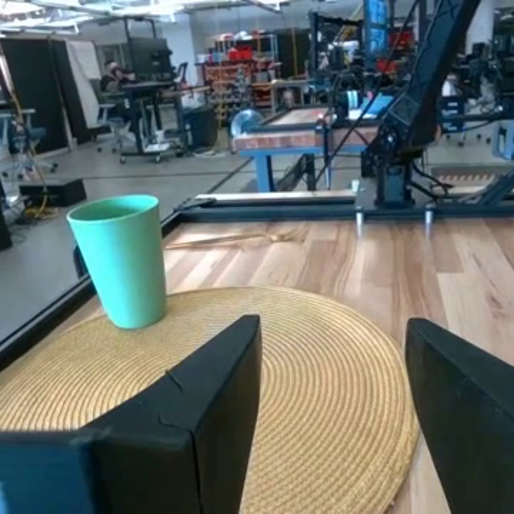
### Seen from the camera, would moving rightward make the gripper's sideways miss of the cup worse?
yes

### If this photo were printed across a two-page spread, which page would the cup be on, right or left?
left

